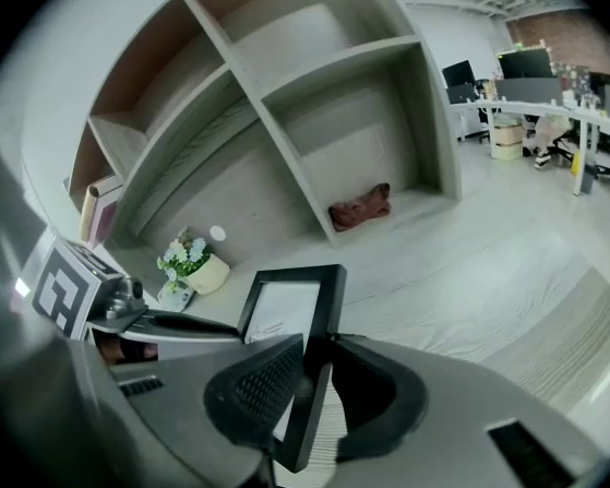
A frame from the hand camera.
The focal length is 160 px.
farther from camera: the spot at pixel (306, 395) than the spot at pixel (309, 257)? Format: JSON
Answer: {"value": false}
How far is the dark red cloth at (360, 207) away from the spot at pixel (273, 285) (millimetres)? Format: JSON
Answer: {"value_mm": 254}
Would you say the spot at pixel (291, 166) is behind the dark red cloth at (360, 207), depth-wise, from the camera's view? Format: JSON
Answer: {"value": false}
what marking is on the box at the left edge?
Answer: It has a black and white square marker pattern on it.
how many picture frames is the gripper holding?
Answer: The gripper is holding one picture frame.
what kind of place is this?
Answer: It looks like an office, with desks and monitors in the background.
